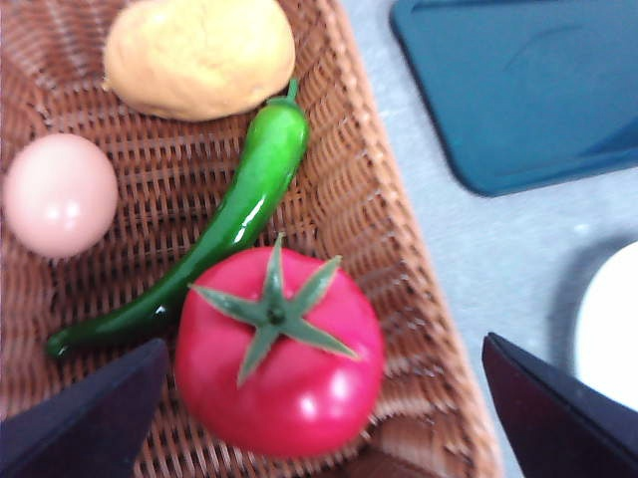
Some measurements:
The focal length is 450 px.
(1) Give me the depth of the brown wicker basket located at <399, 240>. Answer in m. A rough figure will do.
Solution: 0.20 m
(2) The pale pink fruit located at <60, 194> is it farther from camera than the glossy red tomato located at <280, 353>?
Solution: yes
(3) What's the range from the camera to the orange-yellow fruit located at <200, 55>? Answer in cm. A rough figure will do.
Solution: 20 cm
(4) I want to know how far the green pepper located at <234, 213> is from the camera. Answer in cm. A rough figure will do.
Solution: 21 cm
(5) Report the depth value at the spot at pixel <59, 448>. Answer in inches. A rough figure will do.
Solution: 3 in
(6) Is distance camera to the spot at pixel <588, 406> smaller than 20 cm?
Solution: yes
